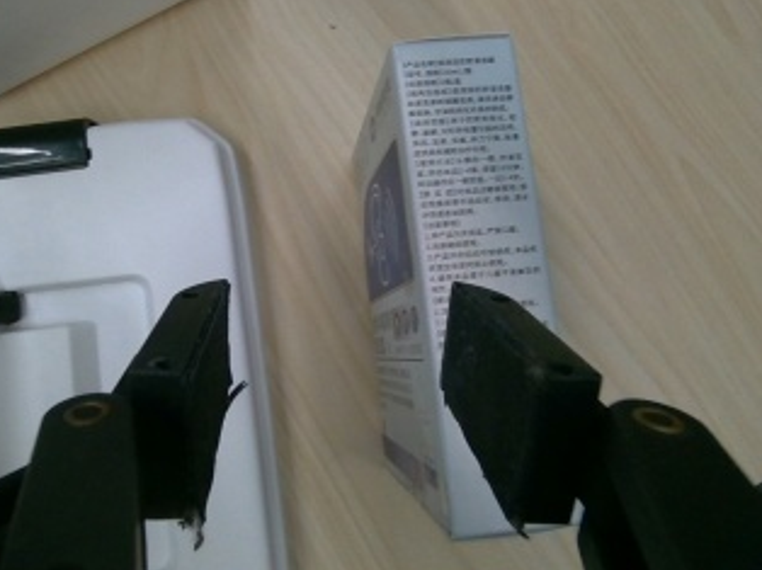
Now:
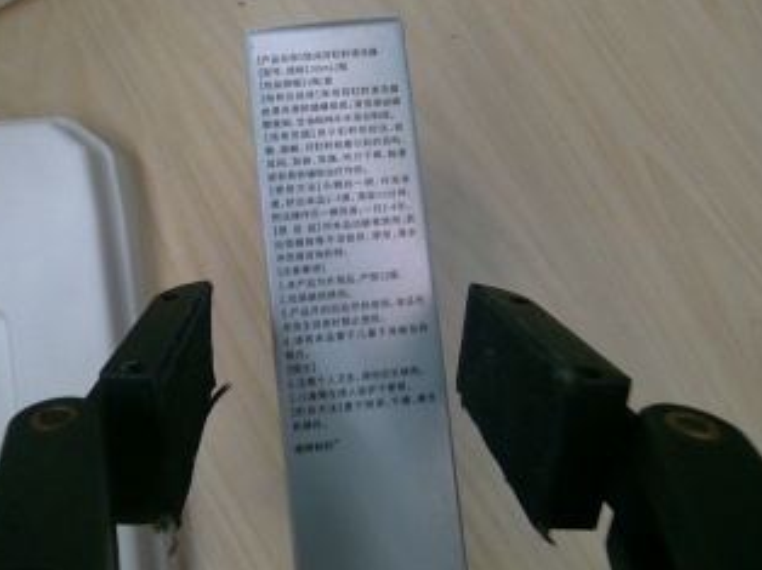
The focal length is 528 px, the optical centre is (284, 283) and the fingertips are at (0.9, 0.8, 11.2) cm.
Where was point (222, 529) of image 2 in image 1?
[320, 477]
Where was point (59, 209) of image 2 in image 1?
[194, 194]
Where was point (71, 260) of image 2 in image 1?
[204, 237]
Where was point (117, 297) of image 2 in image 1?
[241, 270]
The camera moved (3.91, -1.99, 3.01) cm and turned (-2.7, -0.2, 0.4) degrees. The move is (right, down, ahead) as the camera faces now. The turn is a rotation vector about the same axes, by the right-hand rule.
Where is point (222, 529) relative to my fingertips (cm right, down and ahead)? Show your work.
Same point in image 1: (320, 477)
Lens distortion: small
Without the rotation = (320, 477) rotated by (2.7, 0.2, -0.4) degrees = (323, 449)
Parallax in x = 323 - 222 = 101 px
Pixels from centre = 323 - 284 = 39 px
Depth = (focal length · move right - pixels from centre · move ahead) / parallax = (528 · 3.91 - 39 · 3.01) / 101 = (2064.48 - 117.39) / 101 = 1947.09 / 101 = 19.3 cm
Right of the camera = (x - centre x) · depth / focal length = (222 - 284) · 19.3 / 528 = -2.3 cm
Down from the camera = (y - centre y) · depth / focal length = (529 - 283) · 19.3 / 528 = 9.0 cm
From the fingertips = (right, down, depth) - fingertips = (-2.3, 9.0, 19.3) - (0.9, 0.8, 11.2) = (-3.2, 8.2, 8.1) cm
Between the fingers? no
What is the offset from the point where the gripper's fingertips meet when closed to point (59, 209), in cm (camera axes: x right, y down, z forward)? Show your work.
Same point in image 1: (194, 194)
Lens distortion: small
Without the rotation = (194, 194) rotated by (2.7, 0.2, -0.4) degrees = (194, 169)
Parallax in x = 194 - 59 = 135 px
Pixels from centre = 194 - 284 = -90 px
Depth = (focal length · move right - pixels from centre · move ahead) / parallax = (528 · 3.91 - (-90) · 3.01) / 135 = (2064.48 - (-270.9)) / 135 = 2335.38 / 135 = 17.3 cm
Right of the camera = (x - centre x) · depth / focal length = (59 - 284) · 17.3 / 528 = -7.4 cm
Down from the camera = (y - centre y) · depth / focal length = (209 - 283) · 17.3 / 528 = -2.4 cm
From the fingertips = (right, down, depth) - fingertips = (-7.4, -2.4, 17.3) - (0.9, 0.8, 11.2) = (-8.3, -3.2, 6.1) cm
Between the fingers? no
